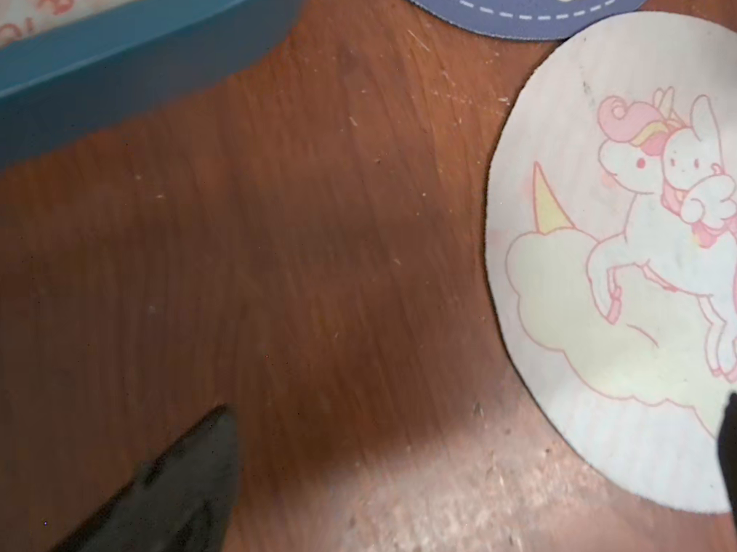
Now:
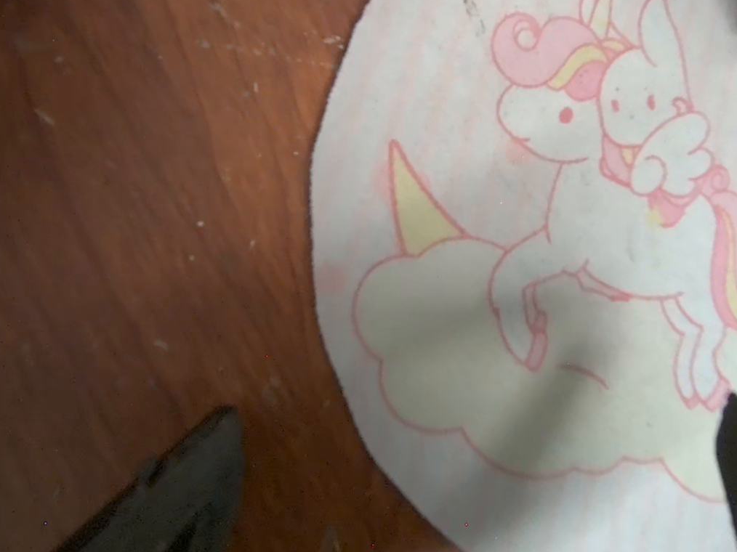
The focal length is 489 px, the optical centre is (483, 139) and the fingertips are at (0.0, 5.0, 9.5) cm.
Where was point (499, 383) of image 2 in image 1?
[589, 326]
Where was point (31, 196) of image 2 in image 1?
[342, 163]
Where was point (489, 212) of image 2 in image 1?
[589, 216]
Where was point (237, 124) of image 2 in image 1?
[448, 140]
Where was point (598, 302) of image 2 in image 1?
[655, 288]
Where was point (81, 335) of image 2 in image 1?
[357, 247]
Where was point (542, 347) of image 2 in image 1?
[617, 310]
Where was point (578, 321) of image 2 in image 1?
[641, 298]
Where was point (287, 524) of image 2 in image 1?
[454, 388]
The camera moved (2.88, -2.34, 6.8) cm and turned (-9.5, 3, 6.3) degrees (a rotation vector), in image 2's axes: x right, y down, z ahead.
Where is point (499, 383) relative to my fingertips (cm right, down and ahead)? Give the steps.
Match in image 1: (589, 326)
Lens distortion: small
Corrected for the turn = (589, 326) rotated by (9.5, -3, -6.3) degrees = (573, 226)
Disparity in y = 226 - 383 = -157 px
Pixels from centre = 226 - 139 = 87 px
Depth = (focal length · move down - pixels from centre · move ahead) / disparity = (489 · (-2.34) - 87 · 6.8) / (-157) = (-1144.26 - 591.6) / (-157) = -1735.86 / (-157) = 11.1 cm
Right of the camera ≈ 0.4 cm
Down from the camera ≈ 5.1 cm
Offset = (right, down, depth) - fingertips = (0.4, 5.1, 11.1) - (0.0, 5.0, 9.5) = (0.4, 0.1, 1.6) cm
Would closing now pinch that exact spot? maybe
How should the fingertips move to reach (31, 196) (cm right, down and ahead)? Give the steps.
Match in image 1: (342, 163)
Lens distortion: small
Corrected for the turn = (342, 163) rotated by (9.5, -3, -6.3) degrees = (312, 99)
Disparity in x = 312 - 31 = 281 px
Pixels from centre = 312 - 483 = -171 px
Depth = (focal length · move right - pixels from centre · move ahead) / disparity = (489 · 2.88 - (-171) · 6.8) / 281 = (1408.32 - (-1162.8)) / 281 = 2571.12 / 281 = 9.1 cm
Right of the camera = (x - centre x) · depth / focal length = (31 - 483) · 9.1 / 489 = -8.4 cm
Down from the camera = (y - centre y) · depth / focal length = (196 - 139) · 9.1 / 489 = 1.1 cm
Offset = (right, down, depth) - fingertips = (-8.4, 1.1, 9.1) - (0.0, 5.0, 9.5) = (-8.4, -3.9, -0.4) cm
Would closing now pinch that exact spot? no
